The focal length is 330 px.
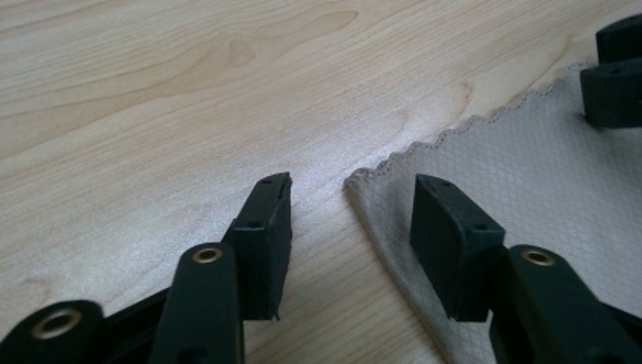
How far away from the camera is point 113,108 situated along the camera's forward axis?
0.410ft

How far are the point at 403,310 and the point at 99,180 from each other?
11.1 cm

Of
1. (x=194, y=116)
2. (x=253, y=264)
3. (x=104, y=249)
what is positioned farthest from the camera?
(x=194, y=116)

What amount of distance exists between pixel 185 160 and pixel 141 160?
1.5cm

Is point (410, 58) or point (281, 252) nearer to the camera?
point (281, 252)

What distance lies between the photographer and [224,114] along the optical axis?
0.127 m

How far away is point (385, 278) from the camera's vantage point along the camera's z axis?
10.6 cm

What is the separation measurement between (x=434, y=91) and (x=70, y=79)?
0.148 m

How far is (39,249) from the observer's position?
0.338ft

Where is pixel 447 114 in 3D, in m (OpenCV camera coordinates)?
(0.051, -0.028, 0.134)

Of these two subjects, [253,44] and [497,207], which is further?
[253,44]

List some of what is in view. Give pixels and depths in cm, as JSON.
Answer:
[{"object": "cloth", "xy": [529, 175], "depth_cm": 12.4}]

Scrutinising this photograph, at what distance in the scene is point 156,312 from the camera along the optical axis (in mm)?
65

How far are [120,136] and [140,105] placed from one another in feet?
0.049

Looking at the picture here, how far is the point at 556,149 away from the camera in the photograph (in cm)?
13.0

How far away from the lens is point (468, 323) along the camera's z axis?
88 mm

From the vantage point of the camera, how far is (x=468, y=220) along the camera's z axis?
0.071 m

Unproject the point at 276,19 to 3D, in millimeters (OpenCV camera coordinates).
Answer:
(-20, -74, 149)
